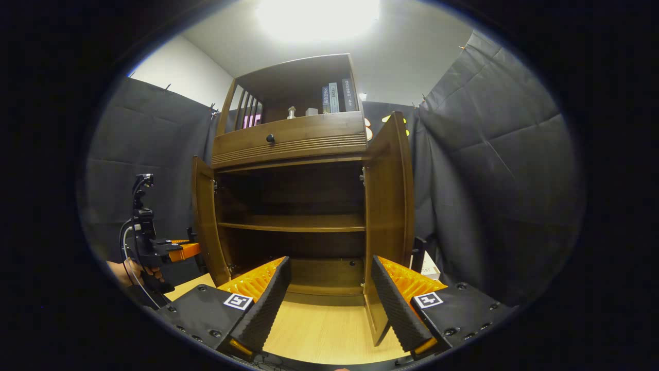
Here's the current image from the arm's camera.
Question: Estimate depth: the dark knob at pixel x=270, y=138.
Answer: About 17.8 inches from the camera.

Question: Of the surface at x=394, y=299 and the surface at x=299, y=181, which lies nearer to the camera?
Answer: The surface at x=394, y=299 is in front.

Question: I need to know: is the surface at x=386, y=79 nearer the camera than the shoe cabinet at pixel x=294, y=144 is? Write 1 for yes and 0 for no.
Answer: 0

Question: Give me the depth of the surface at x=467, y=213.
Answer: About 26.6 inches.

Question: Distance from camera to the surface at x=350, y=116: does it exceed 30 inches? Write 1 for yes and 0 for no.
Answer: 0

Question: Which is nearest the camera out of the surface at x=408, y=181 and the surface at x=366, y=283?
Answer: Going with the surface at x=408, y=181.

